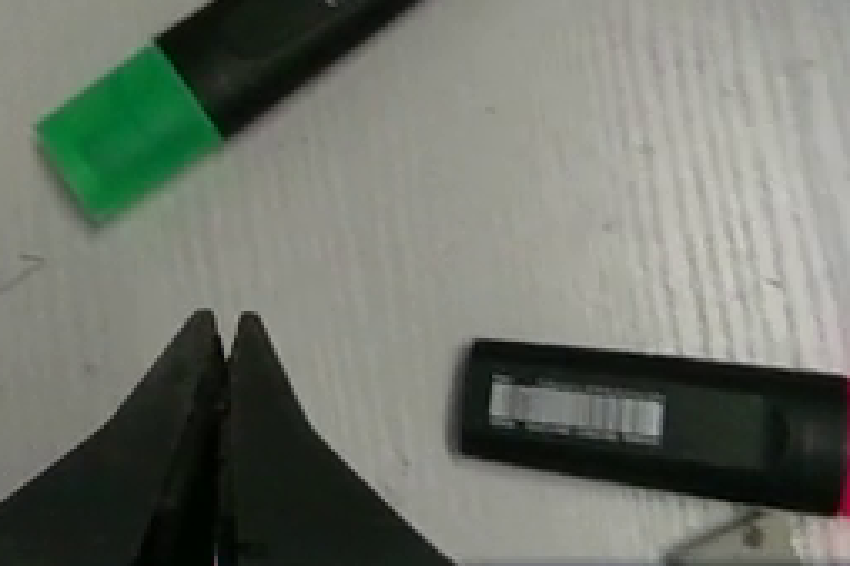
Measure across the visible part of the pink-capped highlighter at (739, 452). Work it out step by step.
Physical size ≈ 2.6 cm
Endpoints: (733, 502), (752, 366)
Size in the image = √((752 − 733)² + (502 − 366)²) = 137 px
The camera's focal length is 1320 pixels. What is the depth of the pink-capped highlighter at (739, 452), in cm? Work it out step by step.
Distance from the camera = focal length × physical size / size in the image = 1320 × 2.6 / 137 = 25.1 cm
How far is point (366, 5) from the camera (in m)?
0.279
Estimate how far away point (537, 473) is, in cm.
26.7
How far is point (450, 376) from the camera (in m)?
0.273
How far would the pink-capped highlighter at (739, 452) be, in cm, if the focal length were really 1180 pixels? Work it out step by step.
Distance from the camera = focal length × physical size / size in the image = 1180 × 2.6 / 137 = 22.4 cm
